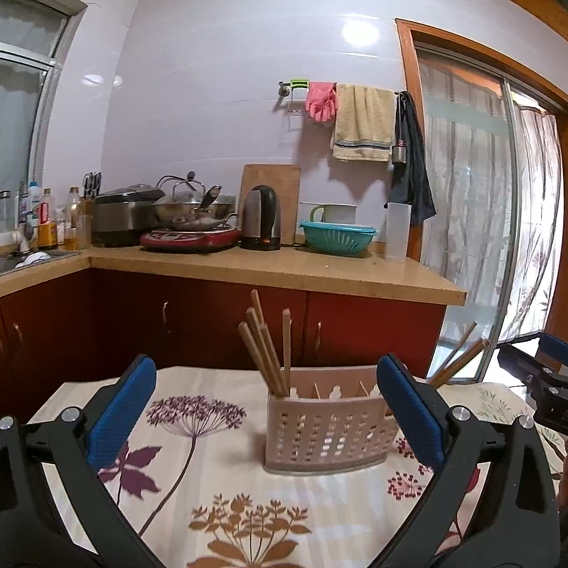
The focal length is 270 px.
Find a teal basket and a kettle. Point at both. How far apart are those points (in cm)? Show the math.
Teal basket: pixel (329, 237), depth: about 88.8 cm
Kettle: pixel (261, 208), depth: about 88.5 cm
Offset across the image: about 24.9 cm
Depth offset = 88.8 - 88.5 = 0.3 cm
Straight-line distance = sqrt(offset across the image^2 + depth offset^2) = sqrt(24.9^2 + 0.3^2) = 24.9 cm
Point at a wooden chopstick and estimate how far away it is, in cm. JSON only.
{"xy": [479, 344], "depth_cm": 22.7}
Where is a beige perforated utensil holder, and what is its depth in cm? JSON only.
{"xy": [314, 434], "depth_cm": 27.3}
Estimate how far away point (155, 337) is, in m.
0.770
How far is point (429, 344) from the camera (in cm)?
60.0
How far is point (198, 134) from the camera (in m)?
1.138
